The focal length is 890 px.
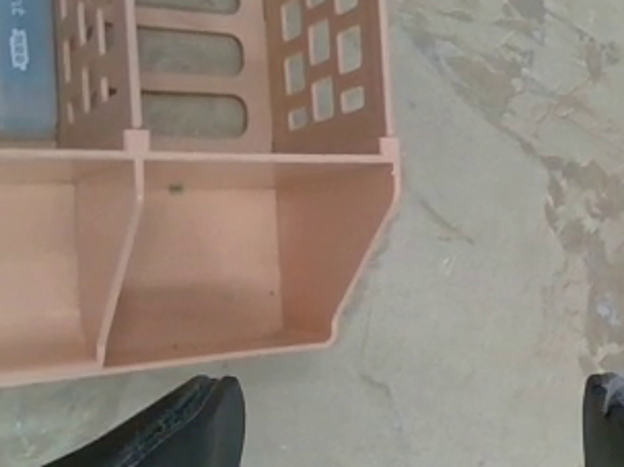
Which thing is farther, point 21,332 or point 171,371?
point 171,371

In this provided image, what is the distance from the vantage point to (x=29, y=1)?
302 millimetres

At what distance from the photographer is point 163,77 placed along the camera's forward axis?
1.111 feet

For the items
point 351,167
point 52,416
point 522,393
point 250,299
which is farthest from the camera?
point 522,393

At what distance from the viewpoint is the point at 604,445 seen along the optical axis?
12.2cm

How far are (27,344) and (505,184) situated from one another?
227mm

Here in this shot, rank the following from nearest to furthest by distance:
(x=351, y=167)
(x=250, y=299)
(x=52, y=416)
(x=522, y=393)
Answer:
(x=351, y=167) → (x=52, y=416) → (x=250, y=299) → (x=522, y=393)

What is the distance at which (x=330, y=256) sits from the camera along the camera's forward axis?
32.1cm

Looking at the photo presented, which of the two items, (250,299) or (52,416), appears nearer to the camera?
(52,416)

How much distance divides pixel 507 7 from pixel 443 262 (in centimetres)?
13.1

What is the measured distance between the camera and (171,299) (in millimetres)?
336

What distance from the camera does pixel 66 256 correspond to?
0.295 meters

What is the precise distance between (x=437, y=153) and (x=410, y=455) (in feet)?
0.443

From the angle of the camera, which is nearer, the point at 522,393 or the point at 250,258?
the point at 250,258

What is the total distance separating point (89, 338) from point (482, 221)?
0.194 metres

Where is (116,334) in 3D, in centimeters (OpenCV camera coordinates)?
(-6.7, 3.6, 32.6)

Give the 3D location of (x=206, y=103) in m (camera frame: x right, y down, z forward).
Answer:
(-0.038, -0.049, 0.348)

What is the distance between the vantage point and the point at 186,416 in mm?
121

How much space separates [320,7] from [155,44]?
0.214 ft

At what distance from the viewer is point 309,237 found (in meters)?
0.333

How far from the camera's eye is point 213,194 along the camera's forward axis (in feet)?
1.132

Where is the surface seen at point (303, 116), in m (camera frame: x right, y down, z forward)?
(-0.002, -0.043, 0.333)

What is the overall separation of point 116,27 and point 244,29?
0.107 metres
